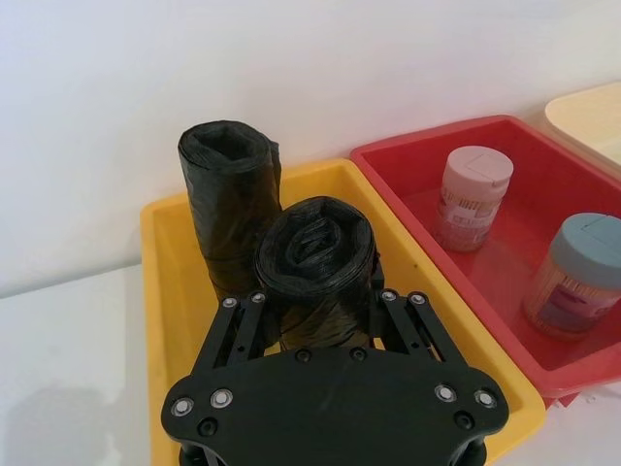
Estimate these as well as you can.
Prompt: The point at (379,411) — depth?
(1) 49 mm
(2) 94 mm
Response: (2) 94 mm

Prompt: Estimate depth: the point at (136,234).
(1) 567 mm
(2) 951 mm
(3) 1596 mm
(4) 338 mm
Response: (4) 338 mm

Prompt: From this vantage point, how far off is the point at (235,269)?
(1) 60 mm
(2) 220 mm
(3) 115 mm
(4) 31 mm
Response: (2) 220 mm

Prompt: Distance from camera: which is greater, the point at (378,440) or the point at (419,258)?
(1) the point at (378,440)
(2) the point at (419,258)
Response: (2) the point at (419,258)

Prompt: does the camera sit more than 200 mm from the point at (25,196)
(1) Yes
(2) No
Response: (1) Yes

